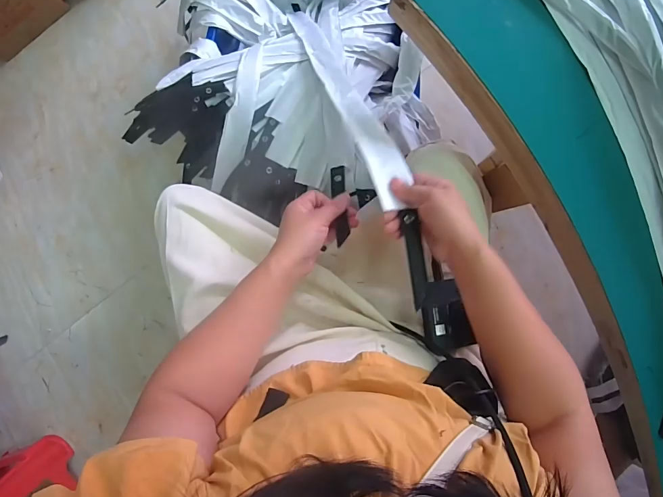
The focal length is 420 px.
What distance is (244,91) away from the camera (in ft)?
2.047

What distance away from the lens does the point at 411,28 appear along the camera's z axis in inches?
16.60

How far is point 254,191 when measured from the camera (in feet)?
2.179

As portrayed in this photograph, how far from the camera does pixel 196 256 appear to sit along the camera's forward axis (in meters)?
0.525

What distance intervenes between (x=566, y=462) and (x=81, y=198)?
4.105 feet

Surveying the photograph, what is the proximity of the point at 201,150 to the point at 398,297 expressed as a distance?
415 mm

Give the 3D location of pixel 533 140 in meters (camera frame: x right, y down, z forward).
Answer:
(0.215, -0.111, 0.391)

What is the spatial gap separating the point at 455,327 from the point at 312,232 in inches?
7.43

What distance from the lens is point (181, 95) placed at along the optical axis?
2.178ft

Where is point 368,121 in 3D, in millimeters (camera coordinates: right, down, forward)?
(47, -152, 485)

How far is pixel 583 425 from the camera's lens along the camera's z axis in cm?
31.0

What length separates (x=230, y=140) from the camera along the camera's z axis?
0.641 m

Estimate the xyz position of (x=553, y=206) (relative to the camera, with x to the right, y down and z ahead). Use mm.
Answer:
(247, -45, 410)

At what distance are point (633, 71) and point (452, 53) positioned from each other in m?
0.246

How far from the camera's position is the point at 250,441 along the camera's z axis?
0.244m

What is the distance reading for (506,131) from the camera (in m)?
0.405

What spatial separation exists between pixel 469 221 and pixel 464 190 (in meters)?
0.114
